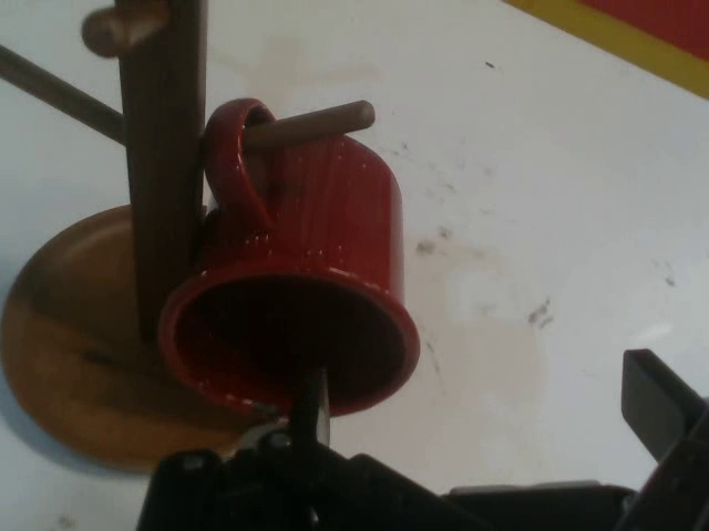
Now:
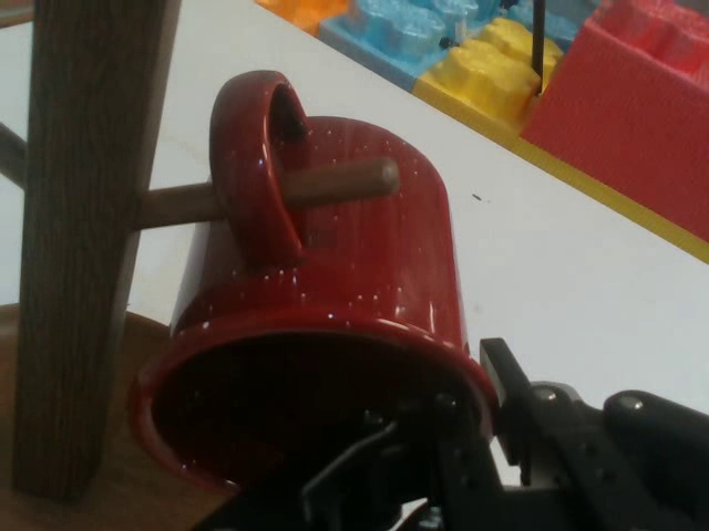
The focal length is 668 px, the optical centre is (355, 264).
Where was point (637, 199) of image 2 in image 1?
[664, 37]
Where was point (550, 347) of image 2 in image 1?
[551, 200]
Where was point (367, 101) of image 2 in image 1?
out of view
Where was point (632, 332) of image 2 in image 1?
[629, 178]
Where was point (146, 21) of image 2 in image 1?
[187, 42]
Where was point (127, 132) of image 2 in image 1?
[185, 109]
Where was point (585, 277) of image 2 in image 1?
[589, 131]
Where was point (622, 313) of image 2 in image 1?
[621, 162]
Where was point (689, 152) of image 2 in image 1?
out of view
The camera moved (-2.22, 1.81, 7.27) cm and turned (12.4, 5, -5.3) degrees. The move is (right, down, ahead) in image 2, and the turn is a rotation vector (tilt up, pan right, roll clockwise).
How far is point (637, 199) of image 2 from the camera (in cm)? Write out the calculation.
In image 1: (664, 37)
Lens distortion: small
Corrected for the turn = (664, 37) rotated by (-12.4, -5, 5.3) degrees = (596, 219)
Disparity in x = 596 - 637 = -41 px
Pixels from centre = 596 - 355 = 241 px
Depth = (focal length × move right - pixels from centre × move ahead) / disparity = (668 × (-2.22) - 241 × 7.27) / (-41) = (-1482.96 - 1752.07) / (-41) = -3235.03 / (-41) = 78.9 cm
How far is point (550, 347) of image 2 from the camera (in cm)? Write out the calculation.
In image 1: (551, 200)
Lens distortion: small
Corrected for the turn = (551, 200) rotated by (-12.4, -5, 5.3) degrees = (488, 360)
Disparity in x = 488 - 550 = -62 px
Pixels from centre = 488 - 355 = 133 px
Depth = (focal length × move right - pixels from centre × move ahead) / disparity = (668 × (-2.22) - 133 × 7.27) / (-62) = (-1482.96 - 966.91) / (-62) = -2449.87 / (-62) = 39.5 cm
